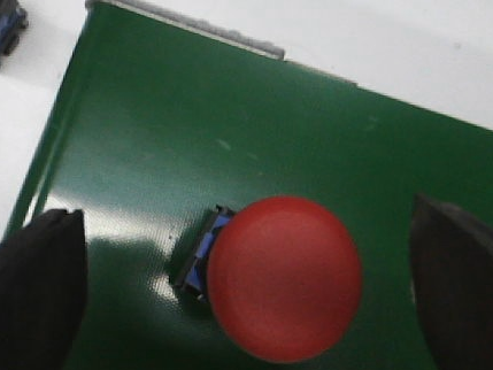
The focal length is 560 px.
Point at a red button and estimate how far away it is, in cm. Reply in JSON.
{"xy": [284, 272], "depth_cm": 13.8}
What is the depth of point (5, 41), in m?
0.26
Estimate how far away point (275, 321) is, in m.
0.14
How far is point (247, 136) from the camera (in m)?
0.22
